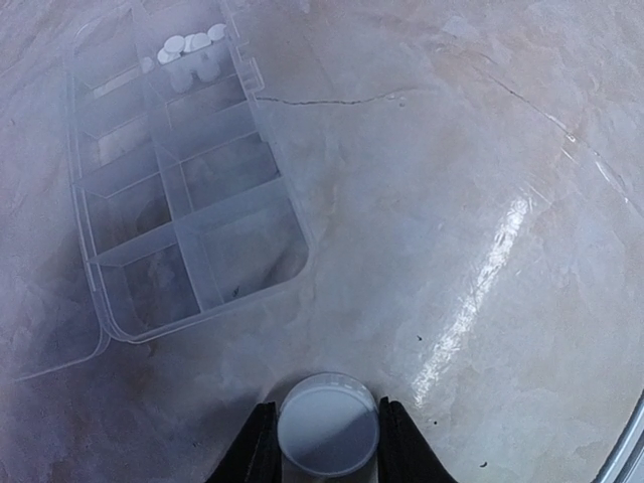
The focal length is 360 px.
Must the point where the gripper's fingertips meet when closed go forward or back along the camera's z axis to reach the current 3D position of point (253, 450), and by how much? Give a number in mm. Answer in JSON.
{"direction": "back", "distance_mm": 24}

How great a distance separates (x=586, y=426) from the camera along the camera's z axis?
0.096 metres

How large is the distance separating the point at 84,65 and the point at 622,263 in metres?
0.237

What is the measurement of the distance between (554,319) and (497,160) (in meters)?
0.058

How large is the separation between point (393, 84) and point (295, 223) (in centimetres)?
5.9

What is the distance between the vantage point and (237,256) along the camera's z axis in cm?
10.6

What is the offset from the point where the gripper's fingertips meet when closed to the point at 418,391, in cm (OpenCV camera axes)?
(2.8, -0.5, 0.6)

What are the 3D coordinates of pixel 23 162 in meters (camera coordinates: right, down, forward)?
(-0.129, -0.034, 0.112)

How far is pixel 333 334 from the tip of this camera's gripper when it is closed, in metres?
0.025

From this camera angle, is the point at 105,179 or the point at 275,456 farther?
the point at 105,179

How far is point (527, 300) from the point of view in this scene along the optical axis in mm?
103

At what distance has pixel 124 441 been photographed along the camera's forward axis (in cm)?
9.8

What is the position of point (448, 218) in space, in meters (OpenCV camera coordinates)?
(0.039, -0.007, 0.107)

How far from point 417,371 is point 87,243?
11.9cm

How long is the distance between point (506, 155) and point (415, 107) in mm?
36

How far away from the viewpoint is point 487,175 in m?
0.109

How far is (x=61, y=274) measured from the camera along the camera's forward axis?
0.106 metres

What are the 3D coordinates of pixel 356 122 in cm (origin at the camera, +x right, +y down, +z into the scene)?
(1.1, -3.9, 11.1)

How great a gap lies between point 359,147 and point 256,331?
0.065m

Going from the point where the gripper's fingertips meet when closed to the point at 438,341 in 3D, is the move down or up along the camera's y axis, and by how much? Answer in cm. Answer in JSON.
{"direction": "up", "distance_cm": 2.0}

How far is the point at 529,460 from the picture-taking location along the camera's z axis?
0.313 ft

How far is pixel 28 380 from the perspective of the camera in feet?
0.329

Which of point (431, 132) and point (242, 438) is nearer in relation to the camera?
point (242, 438)

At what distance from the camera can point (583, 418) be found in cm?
9.7

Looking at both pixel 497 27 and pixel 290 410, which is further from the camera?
pixel 497 27
